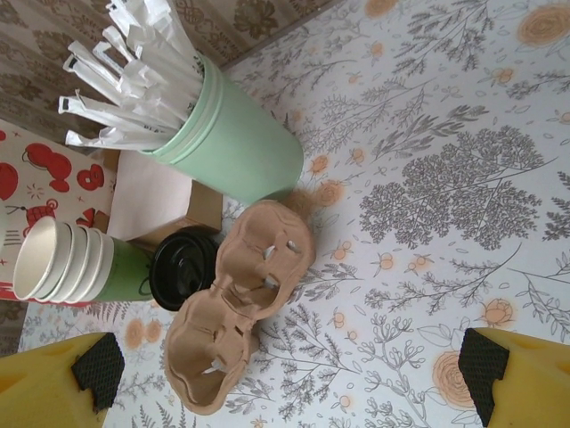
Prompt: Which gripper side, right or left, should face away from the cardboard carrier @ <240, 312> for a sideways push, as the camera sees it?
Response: right

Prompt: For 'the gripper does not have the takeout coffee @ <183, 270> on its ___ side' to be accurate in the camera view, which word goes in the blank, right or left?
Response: right

